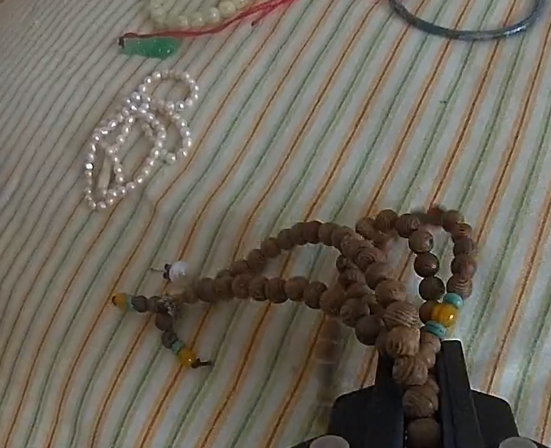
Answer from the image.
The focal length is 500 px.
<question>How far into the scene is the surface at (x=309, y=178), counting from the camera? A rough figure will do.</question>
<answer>Its depth is about 17 cm.</answer>
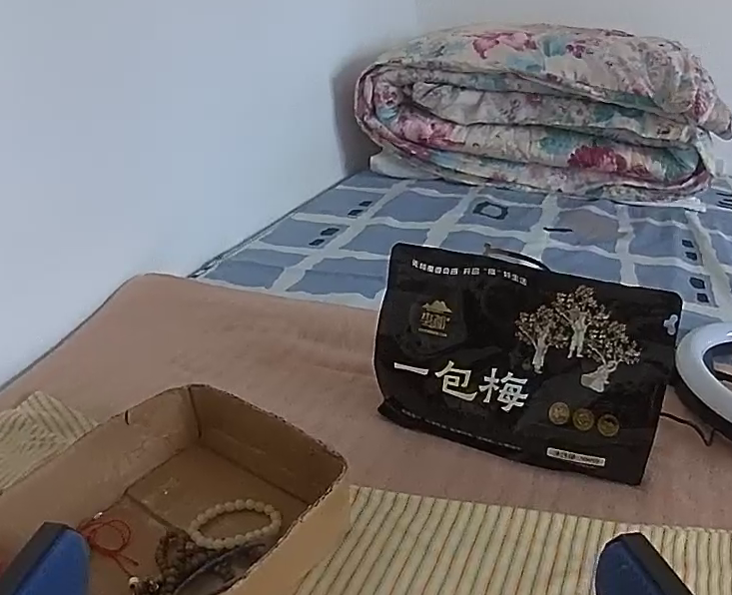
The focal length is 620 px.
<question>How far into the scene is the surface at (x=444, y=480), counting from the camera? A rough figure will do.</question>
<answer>Its depth is about 45 cm.</answer>
